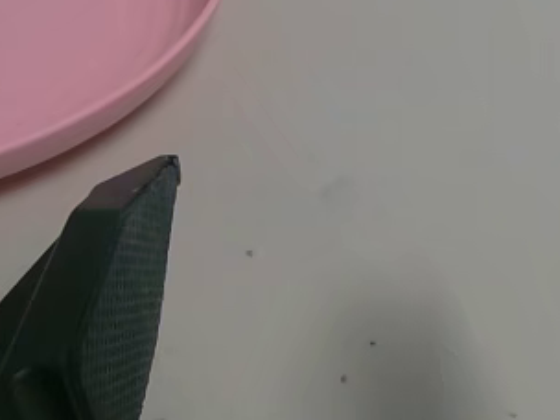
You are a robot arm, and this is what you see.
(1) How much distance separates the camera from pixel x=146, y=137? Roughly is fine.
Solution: 23 centimeters
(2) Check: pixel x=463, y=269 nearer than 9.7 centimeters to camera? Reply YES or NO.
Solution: NO
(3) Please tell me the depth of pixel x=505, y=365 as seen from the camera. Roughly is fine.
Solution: 18 centimeters
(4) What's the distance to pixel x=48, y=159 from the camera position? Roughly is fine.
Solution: 22 centimeters
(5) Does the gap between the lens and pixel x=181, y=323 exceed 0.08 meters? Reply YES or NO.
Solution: YES
